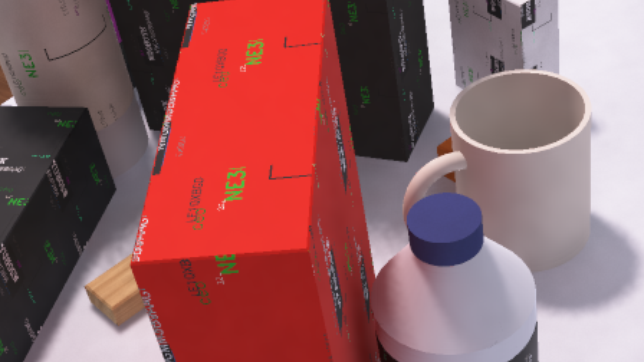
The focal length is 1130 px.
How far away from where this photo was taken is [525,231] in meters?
0.607

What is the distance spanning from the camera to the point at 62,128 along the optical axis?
26.72 inches

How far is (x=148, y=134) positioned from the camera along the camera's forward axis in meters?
0.779

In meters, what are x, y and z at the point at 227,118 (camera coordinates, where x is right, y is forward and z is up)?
(-0.036, 0.431, 0.024)

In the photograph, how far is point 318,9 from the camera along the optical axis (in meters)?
0.481

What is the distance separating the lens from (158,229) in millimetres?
388

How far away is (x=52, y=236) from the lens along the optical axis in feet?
2.153

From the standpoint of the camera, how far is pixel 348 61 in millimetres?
676

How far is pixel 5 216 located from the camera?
2.042ft

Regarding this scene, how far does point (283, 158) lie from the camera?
1.336 feet

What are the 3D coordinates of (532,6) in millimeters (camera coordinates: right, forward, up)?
(123, 673, 102)

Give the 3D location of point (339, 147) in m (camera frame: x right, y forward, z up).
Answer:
(0.008, 0.490, 0.015)
